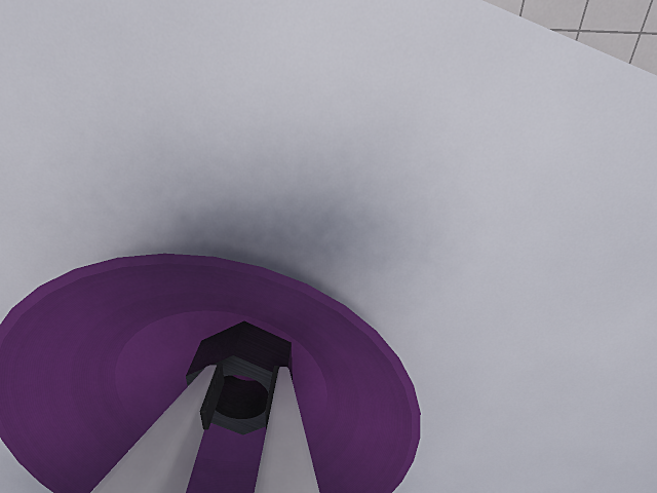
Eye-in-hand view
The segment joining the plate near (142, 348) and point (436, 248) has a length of 11.0 centimeters.
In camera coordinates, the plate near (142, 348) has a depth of 13.9 centimeters.
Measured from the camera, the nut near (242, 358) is 11.8 centimeters away.
